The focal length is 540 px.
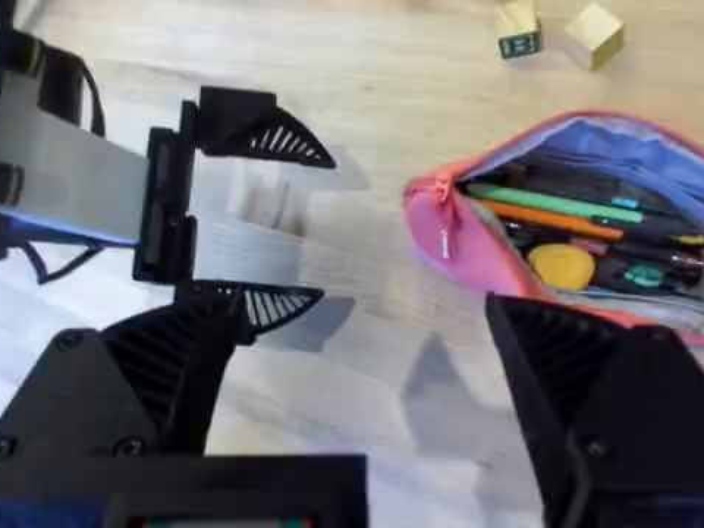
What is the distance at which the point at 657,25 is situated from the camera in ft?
1.302

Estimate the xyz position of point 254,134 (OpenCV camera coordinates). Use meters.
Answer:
(-0.069, -0.093, 0.382)

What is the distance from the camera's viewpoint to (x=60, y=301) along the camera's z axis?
0.560 metres

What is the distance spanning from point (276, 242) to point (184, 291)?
0.439ft

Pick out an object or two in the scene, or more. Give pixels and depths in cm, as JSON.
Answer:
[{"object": "green pen", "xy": [552, 203], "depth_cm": 35.5}]

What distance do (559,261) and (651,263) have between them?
56 mm

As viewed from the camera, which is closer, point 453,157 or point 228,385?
point 453,157

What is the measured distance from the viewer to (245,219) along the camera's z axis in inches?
19.64

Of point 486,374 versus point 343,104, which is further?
point 343,104

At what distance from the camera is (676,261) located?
33.4 cm

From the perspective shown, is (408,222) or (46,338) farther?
(46,338)

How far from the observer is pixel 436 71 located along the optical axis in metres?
0.459

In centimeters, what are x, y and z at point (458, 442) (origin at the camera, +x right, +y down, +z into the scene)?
(7.7, 12.9, 38.8)

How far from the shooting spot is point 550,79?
1.373 feet

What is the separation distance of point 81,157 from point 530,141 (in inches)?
10.03

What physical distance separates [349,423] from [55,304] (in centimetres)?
34.7

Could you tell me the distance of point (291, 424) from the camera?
0.437m

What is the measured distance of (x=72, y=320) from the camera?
1.800ft
